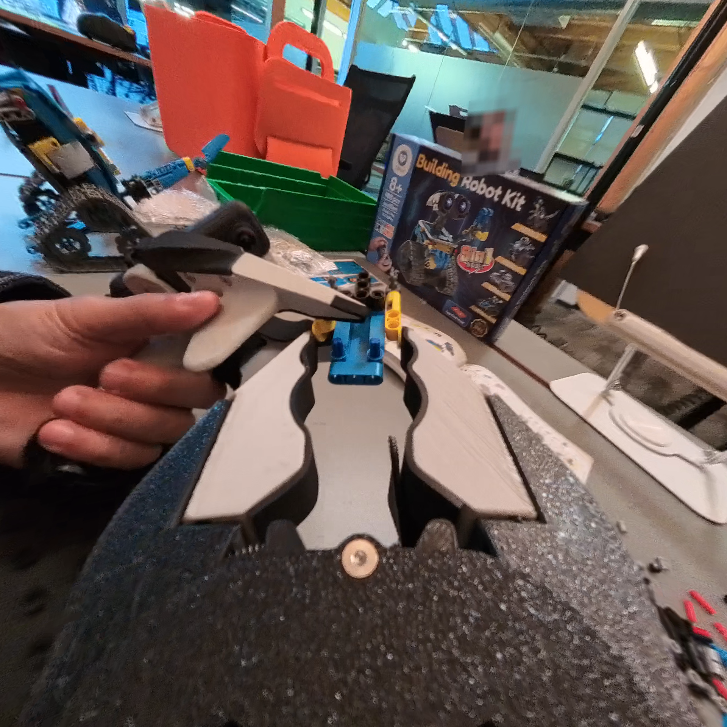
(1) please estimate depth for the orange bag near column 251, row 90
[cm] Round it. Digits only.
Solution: 57
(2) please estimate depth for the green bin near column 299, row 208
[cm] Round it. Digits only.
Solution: 52
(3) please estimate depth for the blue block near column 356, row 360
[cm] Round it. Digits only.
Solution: 13
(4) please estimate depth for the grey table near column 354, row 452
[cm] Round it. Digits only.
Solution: 27
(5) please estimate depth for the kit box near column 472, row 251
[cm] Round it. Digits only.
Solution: 48
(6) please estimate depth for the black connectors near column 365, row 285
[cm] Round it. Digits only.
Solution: 15
